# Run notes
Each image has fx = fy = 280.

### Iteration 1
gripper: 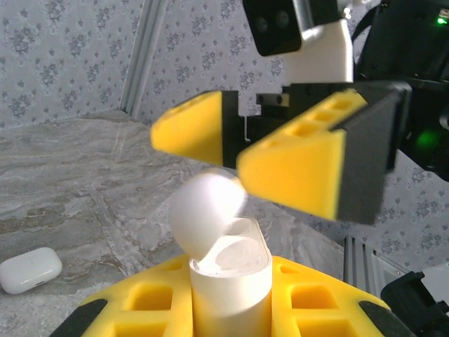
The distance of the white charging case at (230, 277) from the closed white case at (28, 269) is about 35.3 cm.
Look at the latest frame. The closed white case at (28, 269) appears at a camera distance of 31.4 cm.

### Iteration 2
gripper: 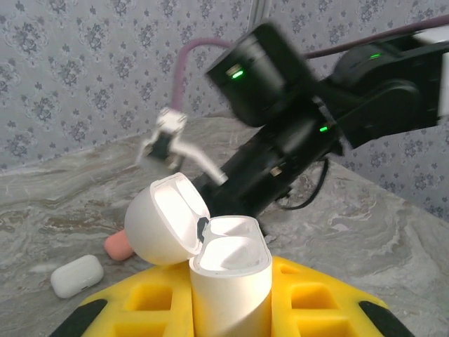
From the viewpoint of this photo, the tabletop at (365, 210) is 59.6 cm away.
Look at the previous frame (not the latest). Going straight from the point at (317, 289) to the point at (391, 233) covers 74.4 cm.
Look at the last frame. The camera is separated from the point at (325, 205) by 58.9 cm.
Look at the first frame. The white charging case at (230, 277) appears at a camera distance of 5.9 cm.
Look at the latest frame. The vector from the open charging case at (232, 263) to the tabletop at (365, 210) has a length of 61.5 cm.
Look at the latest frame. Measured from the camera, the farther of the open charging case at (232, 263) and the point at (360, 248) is the point at (360, 248).
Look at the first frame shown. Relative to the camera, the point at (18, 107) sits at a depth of 55.1 cm.
